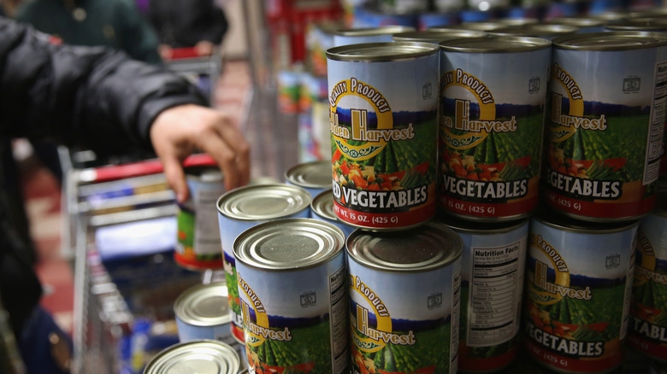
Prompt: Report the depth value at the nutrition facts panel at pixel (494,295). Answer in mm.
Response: 541 mm

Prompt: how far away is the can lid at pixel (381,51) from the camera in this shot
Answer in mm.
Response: 540 mm

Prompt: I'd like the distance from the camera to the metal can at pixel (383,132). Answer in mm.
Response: 492 mm

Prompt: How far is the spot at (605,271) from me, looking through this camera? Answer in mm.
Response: 525 mm

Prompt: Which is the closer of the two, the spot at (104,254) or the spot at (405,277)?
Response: the spot at (405,277)

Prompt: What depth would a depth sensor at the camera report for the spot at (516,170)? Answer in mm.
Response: 517 mm

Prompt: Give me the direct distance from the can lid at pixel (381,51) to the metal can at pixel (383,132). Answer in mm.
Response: 76 mm

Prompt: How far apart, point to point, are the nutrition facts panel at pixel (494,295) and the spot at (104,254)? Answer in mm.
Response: 433 mm

